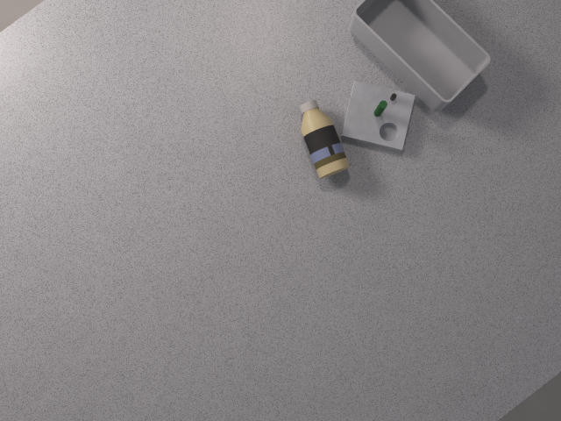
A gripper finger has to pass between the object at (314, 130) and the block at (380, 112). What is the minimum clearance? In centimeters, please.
0.8
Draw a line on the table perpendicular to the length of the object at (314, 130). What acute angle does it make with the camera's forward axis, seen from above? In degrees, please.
69
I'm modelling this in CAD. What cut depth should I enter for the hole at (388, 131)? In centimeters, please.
1.4
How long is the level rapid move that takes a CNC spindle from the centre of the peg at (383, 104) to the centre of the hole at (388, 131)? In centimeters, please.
3.7
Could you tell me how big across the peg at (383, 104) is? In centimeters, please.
1.3
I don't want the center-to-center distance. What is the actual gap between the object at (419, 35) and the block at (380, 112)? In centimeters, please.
0.7
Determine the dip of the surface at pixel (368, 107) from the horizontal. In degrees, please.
0
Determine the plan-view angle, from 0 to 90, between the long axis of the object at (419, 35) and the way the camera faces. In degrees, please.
44
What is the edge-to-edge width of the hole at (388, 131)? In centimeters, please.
3.2
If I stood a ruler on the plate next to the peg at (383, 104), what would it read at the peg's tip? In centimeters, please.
6.6
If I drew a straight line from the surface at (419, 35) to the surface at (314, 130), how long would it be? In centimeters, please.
25.6
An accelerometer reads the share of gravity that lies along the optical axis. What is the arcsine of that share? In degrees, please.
86
